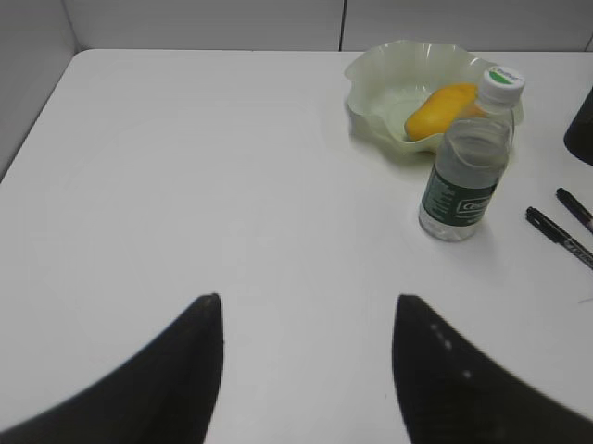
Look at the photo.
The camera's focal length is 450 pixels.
closer one (the mango seen at (433, 117), the bottle seen at (473, 154)) - the bottle
the bottle seen at (473, 154) long side - 16.8cm
the bottle seen at (473, 154) grasp width - 5.6cm
